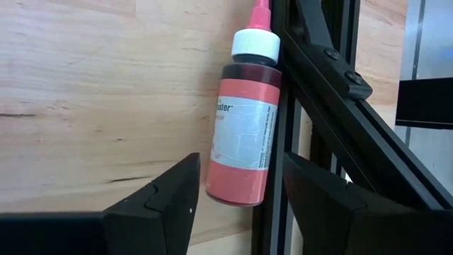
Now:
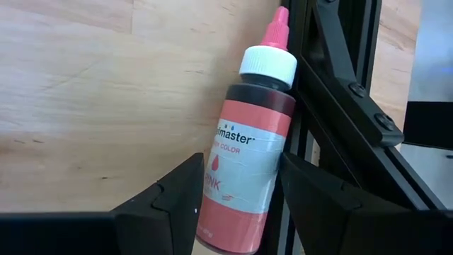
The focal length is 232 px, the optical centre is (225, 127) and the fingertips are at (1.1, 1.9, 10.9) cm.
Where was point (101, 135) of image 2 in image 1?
[116, 104]
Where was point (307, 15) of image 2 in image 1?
out of view
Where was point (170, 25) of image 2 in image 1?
[166, 9]
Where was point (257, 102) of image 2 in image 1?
[249, 77]
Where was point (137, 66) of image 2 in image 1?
[142, 45]
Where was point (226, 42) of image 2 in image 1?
[218, 22]
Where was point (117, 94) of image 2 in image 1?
[127, 69]
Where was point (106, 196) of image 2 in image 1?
[123, 155]
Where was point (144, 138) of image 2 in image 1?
[151, 107]
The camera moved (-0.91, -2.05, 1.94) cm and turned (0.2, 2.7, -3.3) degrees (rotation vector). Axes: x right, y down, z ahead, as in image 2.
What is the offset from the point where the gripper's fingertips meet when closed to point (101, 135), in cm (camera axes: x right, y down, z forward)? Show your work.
In image 1: (116, 104)
Lens distortion: small
With the camera's turn undone = (116, 104) rotated by (-0.2, -2.7, 3.3) degrees = (104, 98)
Parallax in y = 98 - 135 = -37 px
Pixels from centre = 98 - 127 = -29 px
Depth = (focal length · move down - pixels from centre · move ahead) / parallax = (232 · (-2.05) - (-29) · 1.94) / (-37) = (-475.6 - (-56.26)) / (-37) = -419.34 / (-37) = 11.3 cm
Right of the camera = (x - centre x) · depth / focal length = (101 - 225) · 11.3 / 232 = -6.0 cm
Down from the camera = (y - centre y) · depth / focal length = (135 - 127) · 11.3 / 232 = 0.4 cm
Offset = (right, down, depth) - fingertips = (-6.0, 0.4, 11.3) - (1.1, 1.9, 10.9) = (-7.1, -1.5, 0.4) cm
If I closed now, would that point be between the fingertips? no
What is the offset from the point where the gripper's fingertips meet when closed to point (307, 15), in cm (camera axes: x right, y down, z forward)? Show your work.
In image 1: out of view, so can't triangulate
Depth ≈ 12.0 cm
Right of the camera = (x - centre x) · depth / focal length = (307 - 225) · 12.0 / 232 = 4.2 cm
Down from the camera = (y - centre y) · depth / focal length = (15 - 127) · 12.0 / 232 = -5.8 cm
Offset = (right, down, depth) - fingertips = (4.2, -5.8, 12.0) - (1.1, 1.9, 10.9) = (3.1, -7.7, 1.1) cm
If I closed now, would that point be between the fingertips? no
